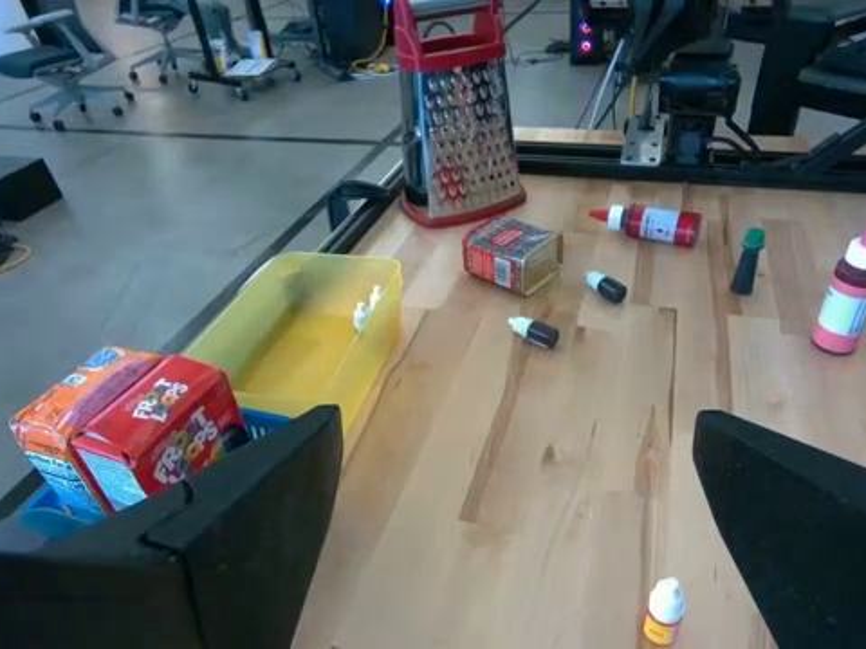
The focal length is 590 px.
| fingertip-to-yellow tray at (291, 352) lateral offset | 15.4 cm to the left. |
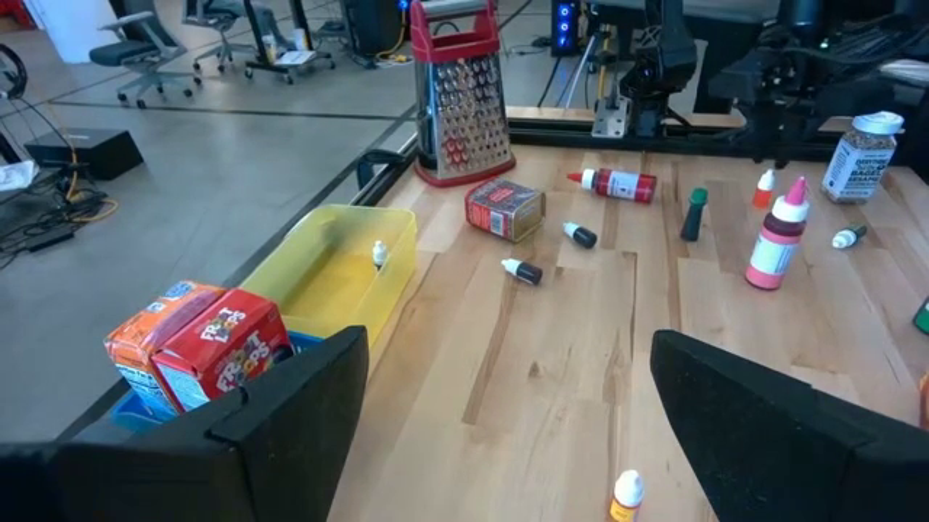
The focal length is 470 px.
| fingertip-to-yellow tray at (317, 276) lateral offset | 16.9 cm to the left. |
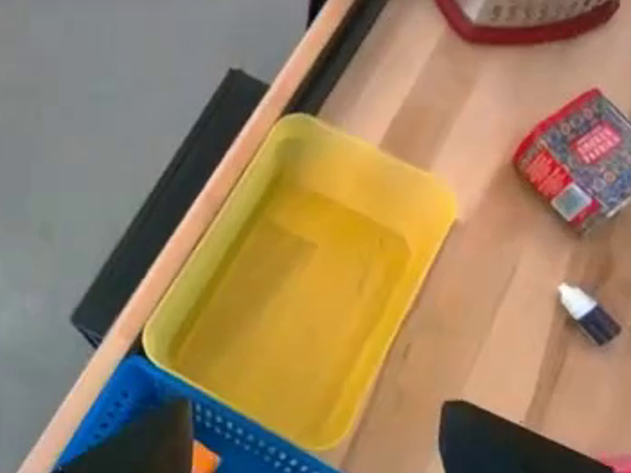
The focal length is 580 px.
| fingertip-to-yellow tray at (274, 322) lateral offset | 0.5 cm to the left. |
